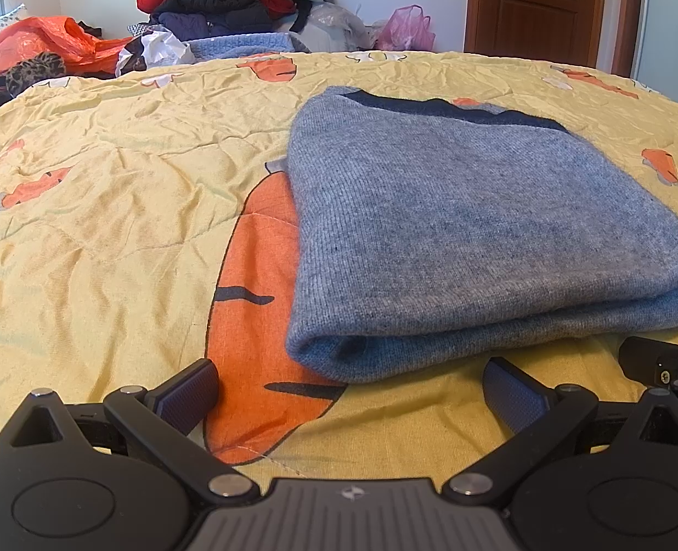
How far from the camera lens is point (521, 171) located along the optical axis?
196 mm

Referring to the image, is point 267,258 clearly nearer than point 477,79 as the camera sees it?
Yes

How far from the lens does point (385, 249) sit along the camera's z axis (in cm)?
15.0

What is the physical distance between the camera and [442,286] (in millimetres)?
146

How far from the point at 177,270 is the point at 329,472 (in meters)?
0.125

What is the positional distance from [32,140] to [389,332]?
19.21 inches

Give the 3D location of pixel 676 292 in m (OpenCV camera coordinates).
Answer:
(0.158, 0.009, 0.144)

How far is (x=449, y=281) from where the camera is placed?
14.7 cm

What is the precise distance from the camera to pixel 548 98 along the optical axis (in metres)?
0.450

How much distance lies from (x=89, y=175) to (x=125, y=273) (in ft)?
0.473

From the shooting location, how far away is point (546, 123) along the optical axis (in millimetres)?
227

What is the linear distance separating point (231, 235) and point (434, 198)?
0.108m

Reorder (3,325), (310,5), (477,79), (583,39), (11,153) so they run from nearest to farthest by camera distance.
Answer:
1. (3,325)
2. (11,153)
3. (477,79)
4. (310,5)
5. (583,39)

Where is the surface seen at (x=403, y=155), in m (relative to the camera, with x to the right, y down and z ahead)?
(0.031, -0.059, 0.193)

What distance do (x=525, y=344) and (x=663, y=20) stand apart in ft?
4.782

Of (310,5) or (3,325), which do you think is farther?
(310,5)

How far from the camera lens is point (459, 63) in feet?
1.899

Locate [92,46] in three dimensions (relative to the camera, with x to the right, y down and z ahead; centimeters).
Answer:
(-59.8, -54.3, 73.9)

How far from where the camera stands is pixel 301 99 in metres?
0.420

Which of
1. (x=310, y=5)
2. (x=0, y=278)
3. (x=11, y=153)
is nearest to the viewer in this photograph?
(x=0, y=278)

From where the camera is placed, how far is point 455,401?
0.135 m

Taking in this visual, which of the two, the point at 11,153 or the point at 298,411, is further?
the point at 11,153

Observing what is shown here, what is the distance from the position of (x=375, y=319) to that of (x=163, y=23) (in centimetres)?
178.7
